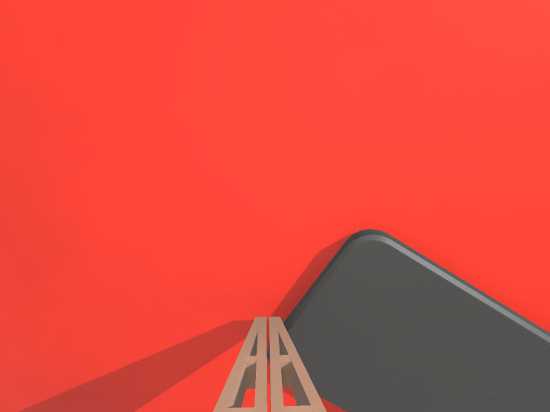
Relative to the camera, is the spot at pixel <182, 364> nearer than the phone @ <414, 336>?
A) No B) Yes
A
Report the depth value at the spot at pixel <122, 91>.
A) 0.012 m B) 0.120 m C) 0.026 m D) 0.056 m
B
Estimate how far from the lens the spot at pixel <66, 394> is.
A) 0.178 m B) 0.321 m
A
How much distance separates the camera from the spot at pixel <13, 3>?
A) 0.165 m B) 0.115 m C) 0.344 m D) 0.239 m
B
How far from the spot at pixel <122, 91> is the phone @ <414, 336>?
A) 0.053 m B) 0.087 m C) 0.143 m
C
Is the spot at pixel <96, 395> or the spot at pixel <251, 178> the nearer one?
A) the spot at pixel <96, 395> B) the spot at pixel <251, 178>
B
